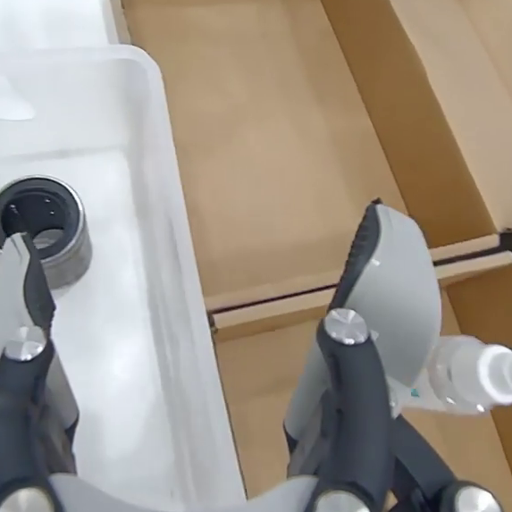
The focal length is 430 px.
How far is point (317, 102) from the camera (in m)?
0.372
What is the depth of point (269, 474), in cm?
26.7
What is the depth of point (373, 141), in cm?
36.8
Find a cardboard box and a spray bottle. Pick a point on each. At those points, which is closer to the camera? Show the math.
Cardboard box: at (339, 60), depth ≈ 39.2 cm
Spray bottle: at (465, 378), depth ≈ 19.7 cm
Compare the depths: 19.7 < 39.2
Answer: spray bottle
